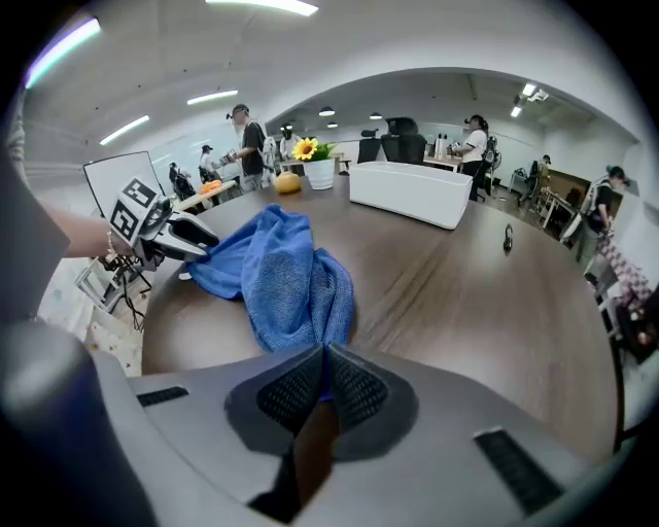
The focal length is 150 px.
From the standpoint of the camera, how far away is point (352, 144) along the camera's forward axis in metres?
2.45

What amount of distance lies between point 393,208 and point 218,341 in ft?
1.18

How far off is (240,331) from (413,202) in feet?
1.10

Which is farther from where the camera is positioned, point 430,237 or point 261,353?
point 430,237

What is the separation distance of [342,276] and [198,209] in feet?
6.54

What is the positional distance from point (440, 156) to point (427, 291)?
9.961 feet

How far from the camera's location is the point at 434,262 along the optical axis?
0.18m

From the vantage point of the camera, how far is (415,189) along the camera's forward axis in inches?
9.74

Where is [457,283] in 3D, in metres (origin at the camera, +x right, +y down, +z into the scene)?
(0.151, 0.019, 0.152)

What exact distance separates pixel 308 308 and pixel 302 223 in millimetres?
163

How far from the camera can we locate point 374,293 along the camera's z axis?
158mm

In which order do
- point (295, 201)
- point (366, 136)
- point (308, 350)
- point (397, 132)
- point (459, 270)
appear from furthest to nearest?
point (366, 136) → point (397, 132) → point (295, 201) → point (459, 270) → point (308, 350)

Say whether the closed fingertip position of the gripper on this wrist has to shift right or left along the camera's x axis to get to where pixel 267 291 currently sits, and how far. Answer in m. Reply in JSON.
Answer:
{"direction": "left", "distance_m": 0.050}

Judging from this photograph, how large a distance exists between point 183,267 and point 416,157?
5.436 ft

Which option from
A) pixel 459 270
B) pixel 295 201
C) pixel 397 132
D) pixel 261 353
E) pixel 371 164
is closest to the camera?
pixel 261 353

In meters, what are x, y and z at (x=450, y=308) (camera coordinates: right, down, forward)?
(0.122, 0.041, 0.131)

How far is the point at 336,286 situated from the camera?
145mm

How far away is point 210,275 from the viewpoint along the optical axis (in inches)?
7.91

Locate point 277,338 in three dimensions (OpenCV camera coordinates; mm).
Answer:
(-42, 58, 117)

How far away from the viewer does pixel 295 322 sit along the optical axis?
0.417 feet

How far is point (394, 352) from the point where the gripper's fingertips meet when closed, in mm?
61

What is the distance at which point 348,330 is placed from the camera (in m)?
0.13

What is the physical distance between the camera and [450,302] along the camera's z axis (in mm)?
136

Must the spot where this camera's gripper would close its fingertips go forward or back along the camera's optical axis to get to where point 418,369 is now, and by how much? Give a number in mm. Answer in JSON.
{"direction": "back", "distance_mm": 43}

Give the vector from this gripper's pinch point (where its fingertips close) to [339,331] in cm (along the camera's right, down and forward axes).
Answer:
(1.6, 0.1, 1.9)

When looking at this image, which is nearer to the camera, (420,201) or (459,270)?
(459,270)

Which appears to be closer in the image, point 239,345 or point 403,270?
point 239,345
